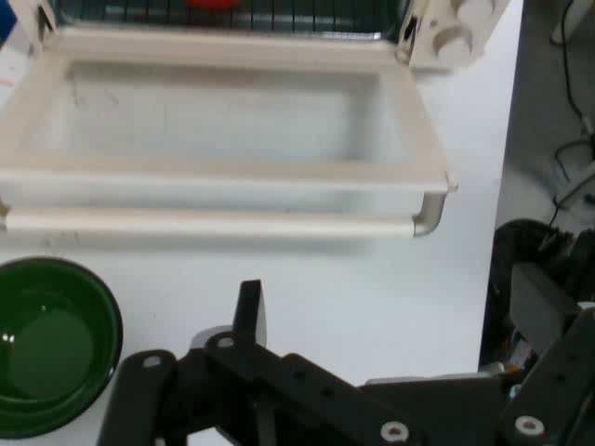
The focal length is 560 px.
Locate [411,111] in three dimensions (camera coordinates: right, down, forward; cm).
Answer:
(11.0, -10.8, 54.8)

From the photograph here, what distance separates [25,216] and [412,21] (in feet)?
1.360

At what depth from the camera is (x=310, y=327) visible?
548 millimetres

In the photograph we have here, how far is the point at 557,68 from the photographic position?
5.606ft

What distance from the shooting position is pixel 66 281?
51.7 centimetres

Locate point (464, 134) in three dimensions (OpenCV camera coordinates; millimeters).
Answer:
(190, -101, 645)

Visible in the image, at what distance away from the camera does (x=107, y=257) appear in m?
0.555

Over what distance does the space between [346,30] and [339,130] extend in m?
0.114

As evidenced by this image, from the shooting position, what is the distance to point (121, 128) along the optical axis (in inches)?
23.88

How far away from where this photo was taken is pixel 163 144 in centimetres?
60.7

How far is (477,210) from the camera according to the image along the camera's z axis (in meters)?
0.612

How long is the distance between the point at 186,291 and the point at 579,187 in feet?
4.096

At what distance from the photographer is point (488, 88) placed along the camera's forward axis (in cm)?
67.1

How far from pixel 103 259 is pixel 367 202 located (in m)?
0.274

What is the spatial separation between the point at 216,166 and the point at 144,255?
150 millimetres

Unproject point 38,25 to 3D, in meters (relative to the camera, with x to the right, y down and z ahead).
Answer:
(-0.255, -0.194, 0.558)

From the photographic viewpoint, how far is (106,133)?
1.982 ft

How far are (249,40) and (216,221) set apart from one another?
236 mm
